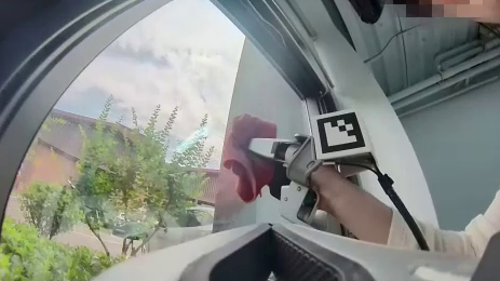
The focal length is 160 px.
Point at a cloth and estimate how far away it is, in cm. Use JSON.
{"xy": [253, 171], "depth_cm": 27.7}
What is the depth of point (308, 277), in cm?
7.0
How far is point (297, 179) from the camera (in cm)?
21.0
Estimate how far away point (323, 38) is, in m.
1.02
